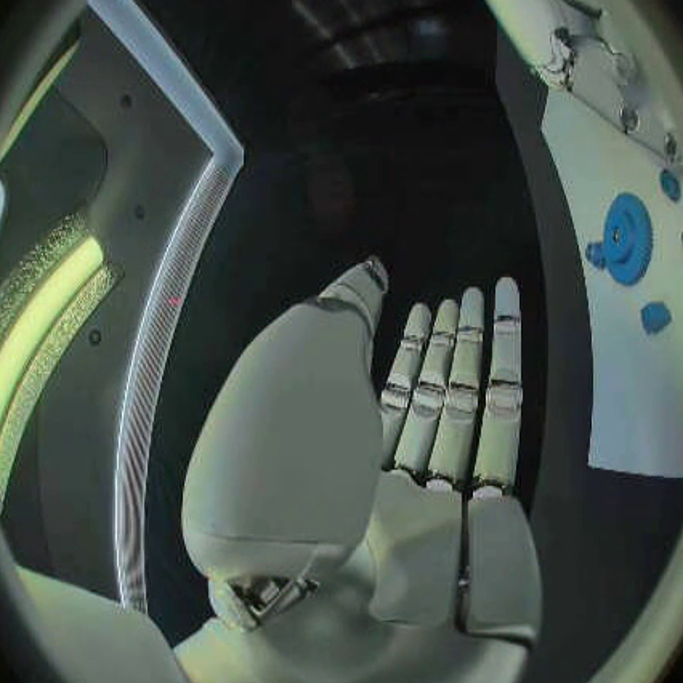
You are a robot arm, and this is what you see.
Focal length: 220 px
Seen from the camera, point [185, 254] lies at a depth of 106.8cm.
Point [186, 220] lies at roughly 106.4cm from the camera.
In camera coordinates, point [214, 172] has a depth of 114.9cm.
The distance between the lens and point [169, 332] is 101.7cm.
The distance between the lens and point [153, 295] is 95.3cm.
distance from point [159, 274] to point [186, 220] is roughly 31.6cm
